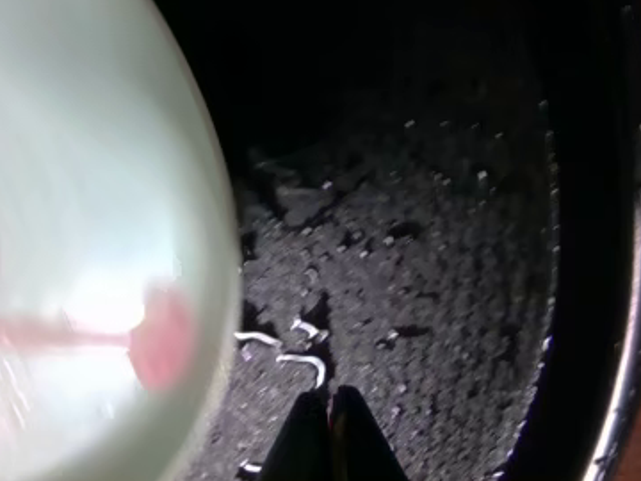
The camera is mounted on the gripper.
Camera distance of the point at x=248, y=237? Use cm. 13.6cm.
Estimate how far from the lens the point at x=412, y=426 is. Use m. The point at x=412, y=426 sits about 0.158m away.
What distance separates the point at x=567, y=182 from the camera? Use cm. Maybe 13.4cm.
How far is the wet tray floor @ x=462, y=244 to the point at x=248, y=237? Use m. ~0.052m
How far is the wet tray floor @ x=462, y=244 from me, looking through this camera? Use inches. Its depth is about 5.5in.
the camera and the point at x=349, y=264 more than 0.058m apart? yes
